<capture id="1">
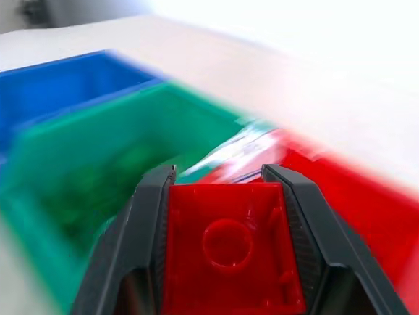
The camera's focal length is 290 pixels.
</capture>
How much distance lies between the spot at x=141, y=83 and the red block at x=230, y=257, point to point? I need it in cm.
29.2

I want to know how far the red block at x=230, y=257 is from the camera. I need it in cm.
7.5

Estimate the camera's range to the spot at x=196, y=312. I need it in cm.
6.7

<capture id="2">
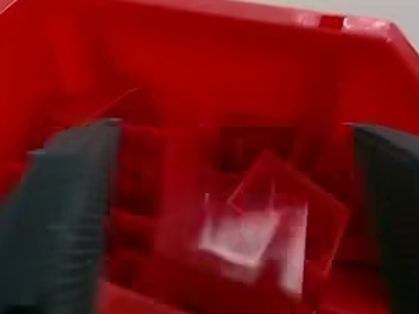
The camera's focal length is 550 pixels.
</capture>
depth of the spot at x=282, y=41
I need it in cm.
17.7

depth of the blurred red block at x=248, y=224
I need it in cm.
15.8

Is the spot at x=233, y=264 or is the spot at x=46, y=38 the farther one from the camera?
spot at x=46, y=38

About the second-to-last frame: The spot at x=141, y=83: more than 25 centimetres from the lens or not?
Yes

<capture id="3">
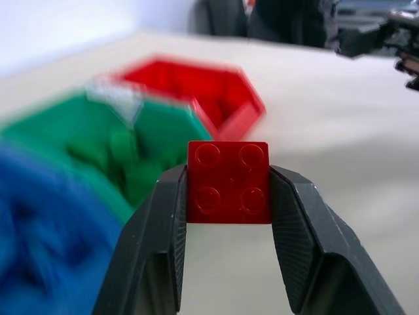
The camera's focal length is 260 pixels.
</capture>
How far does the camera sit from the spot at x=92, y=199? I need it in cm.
15.5

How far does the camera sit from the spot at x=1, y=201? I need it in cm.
21.4

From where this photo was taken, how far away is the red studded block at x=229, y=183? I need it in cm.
9.8

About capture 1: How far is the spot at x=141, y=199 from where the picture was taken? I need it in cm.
7.2

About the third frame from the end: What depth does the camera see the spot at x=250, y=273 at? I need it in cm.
7.3

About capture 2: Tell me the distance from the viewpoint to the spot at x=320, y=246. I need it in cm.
16.0

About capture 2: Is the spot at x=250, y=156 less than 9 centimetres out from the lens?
No

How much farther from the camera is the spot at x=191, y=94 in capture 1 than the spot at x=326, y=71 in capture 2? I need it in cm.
10.4

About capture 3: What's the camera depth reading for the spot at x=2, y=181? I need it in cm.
20.2

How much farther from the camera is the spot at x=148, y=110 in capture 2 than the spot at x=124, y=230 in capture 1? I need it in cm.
15.4

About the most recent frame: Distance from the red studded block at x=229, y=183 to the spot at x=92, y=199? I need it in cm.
9.7

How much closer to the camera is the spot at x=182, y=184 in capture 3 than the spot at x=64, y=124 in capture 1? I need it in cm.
12.4

